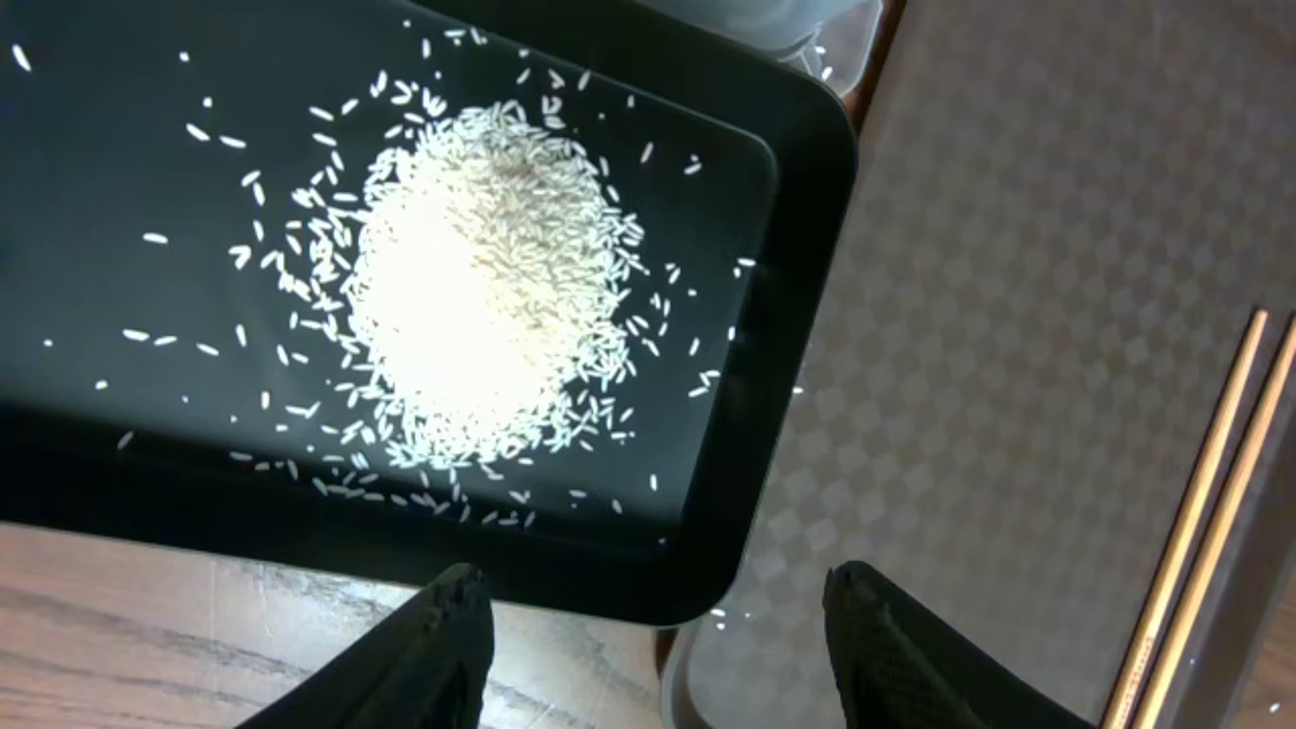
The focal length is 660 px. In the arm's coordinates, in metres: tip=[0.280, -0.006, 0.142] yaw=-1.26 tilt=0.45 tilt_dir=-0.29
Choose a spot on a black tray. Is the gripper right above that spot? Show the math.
Black tray: at (110, 179)
Where the gripper would land: (541, 420)
Gap right in the picture: about -0.131 m
Gap up in the picture: about 0.079 m
Picture right, in the arm's axes = (cos(yaw), sin(yaw)) = (cos(-1.26), sin(-1.26)) = (0.306, -0.952)
Picture up, in the arm's axes = (-sin(yaw), cos(yaw)) = (0.952, 0.306)
Move = gap right * picture right + gap up * picture up = -0.131 * (0.306, -0.952) + 0.079 * (0.952, 0.306) = (0.035, 0.149) m
Target = tip + move = (0.280, -0.006) + (0.035, 0.149) = (0.315, 0.143) m
Distance to move = sqrt(0.035^2 + 0.149^2) = 0.153 m
Lined up (within 0.02 m)? 0.153 >= 0.02, so no
